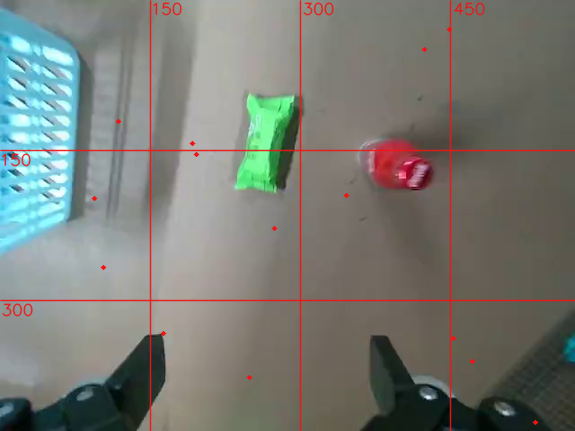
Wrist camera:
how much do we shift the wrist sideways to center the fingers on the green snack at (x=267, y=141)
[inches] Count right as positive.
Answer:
-0.8
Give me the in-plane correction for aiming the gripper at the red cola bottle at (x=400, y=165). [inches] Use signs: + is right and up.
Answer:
[+4.1, +3.2]
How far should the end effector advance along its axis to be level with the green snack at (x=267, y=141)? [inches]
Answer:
11.3
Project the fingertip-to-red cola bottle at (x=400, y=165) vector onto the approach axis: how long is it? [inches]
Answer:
6.0
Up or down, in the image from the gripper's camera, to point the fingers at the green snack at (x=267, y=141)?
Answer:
up
